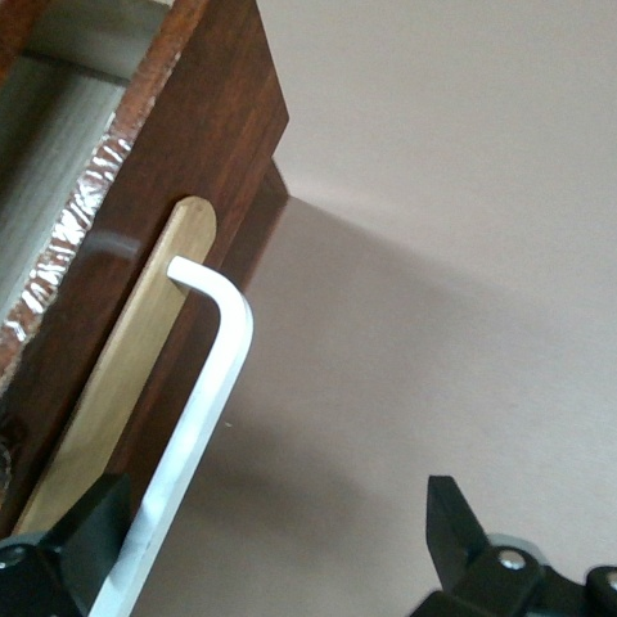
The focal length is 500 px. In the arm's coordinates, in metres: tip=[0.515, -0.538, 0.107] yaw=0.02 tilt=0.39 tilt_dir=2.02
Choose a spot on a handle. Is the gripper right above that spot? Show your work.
Handle: at (198, 424)
Where the gripper would land: (331, 480)
Gap right in the picture ≈ -0.014 m
Gap up in the picture ≈ 0.024 m
Picture right, in the arm's axes = (cos(yaw), sin(yaw)) = (cos(0.02), sin(0.02)) = (1.000, 0.020)
Picture up, in the arm's axes = (-sin(yaw), cos(yaw)) = (-0.020, 1.000)
Move = gap right * picture right + gap up * picture up = -0.014 * (1.000, 0.020) + 0.024 * (-0.020, 1.000) = (-0.014, 0.024) m
Target = tip + move = (0.515, -0.538) + (-0.014, 0.024) = (0.501, -0.514) m
Distance to move = sqrt((-0.014)^2 + 0.024^2) = 0.028 m
Lined up (within 0.02 m)? 0.028 >= 0.02, so no
